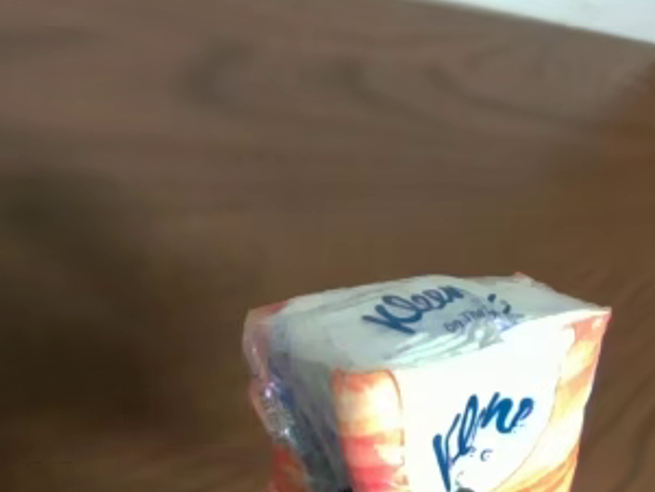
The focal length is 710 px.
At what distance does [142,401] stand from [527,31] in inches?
16.94

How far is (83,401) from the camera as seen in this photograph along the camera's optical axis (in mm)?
221

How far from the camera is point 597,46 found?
59.6cm

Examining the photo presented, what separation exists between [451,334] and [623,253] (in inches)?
15.14

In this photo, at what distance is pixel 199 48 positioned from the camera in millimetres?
336

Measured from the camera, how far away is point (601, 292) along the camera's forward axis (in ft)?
1.30

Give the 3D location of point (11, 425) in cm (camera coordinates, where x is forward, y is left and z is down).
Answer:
(20.8, 8.9, 5.1)

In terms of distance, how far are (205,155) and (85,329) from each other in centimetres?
9.7

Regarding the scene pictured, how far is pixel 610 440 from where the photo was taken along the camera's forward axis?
0.33 m

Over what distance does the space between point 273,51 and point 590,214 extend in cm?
22.2

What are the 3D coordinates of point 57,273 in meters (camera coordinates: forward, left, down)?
(0.240, 0.087, 0.009)

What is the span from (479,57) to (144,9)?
234 mm

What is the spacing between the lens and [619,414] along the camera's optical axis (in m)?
0.34

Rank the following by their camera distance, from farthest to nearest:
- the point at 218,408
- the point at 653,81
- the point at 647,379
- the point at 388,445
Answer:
the point at 653,81 > the point at 647,379 > the point at 218,408 > the point at 388,445

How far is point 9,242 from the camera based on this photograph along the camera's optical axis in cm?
23.9

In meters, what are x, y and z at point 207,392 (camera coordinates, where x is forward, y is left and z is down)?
(0.242, 0.040, 0.050)

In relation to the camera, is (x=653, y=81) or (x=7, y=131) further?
(x=653, y=81)

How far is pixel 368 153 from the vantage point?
35.8cm

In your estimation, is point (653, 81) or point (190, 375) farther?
point (653, 81)

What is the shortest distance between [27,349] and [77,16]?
15.5 cm

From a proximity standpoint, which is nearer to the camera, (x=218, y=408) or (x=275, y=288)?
(x=218, y=408)

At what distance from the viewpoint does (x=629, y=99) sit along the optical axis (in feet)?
1.89

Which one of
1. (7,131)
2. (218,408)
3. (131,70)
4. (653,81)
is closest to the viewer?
(218,408)
